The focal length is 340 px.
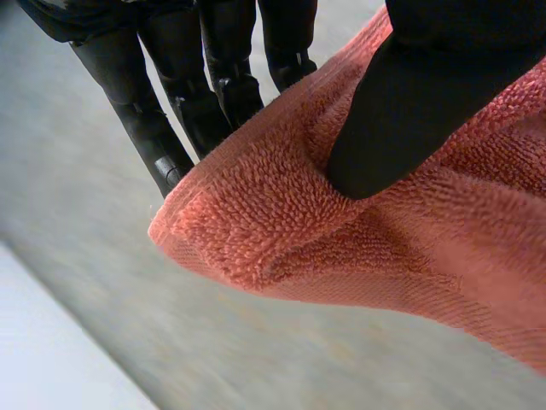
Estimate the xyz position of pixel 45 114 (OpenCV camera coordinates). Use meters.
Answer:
(-0.527, -0.217, 0.767)

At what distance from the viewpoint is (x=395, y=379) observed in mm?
502

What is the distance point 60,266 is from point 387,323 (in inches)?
25.24

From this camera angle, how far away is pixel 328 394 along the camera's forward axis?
1.706 ft

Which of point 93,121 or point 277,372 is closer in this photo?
point 277,372

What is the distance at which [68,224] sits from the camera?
2.286ft

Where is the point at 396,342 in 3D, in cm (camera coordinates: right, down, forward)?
(18.9, 20.9, 51.5)

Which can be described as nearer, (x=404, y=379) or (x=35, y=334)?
(x=404, y=379)

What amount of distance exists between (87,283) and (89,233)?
0.099 metres

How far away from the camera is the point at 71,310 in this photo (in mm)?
661

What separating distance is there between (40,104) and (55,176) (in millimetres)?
193

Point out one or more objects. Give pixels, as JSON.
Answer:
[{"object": "towel", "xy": [341, 248]}]

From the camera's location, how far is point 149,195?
2.174ft

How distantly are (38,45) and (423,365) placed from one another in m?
1.086

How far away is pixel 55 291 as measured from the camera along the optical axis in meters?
0.677

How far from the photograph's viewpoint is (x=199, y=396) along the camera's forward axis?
1.870ft

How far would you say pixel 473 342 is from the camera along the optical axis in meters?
0.488

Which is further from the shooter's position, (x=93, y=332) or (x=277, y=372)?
(x=93, y=332)
